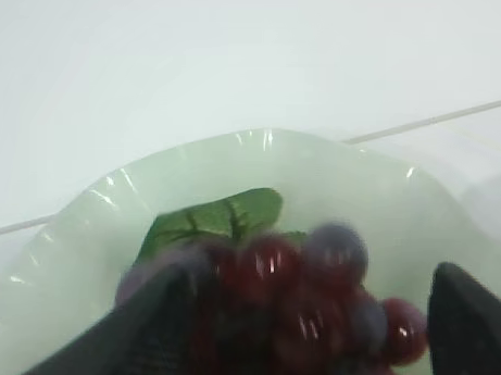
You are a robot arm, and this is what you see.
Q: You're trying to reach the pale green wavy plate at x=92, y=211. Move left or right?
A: Hmm, left.
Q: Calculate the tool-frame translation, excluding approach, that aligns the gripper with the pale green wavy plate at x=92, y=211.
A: You'd move 8.9 centimeters left and 2.8 centimeters down.
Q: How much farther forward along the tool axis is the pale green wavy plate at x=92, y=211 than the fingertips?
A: Roughly 10.0 centimeters ahead of the tips.
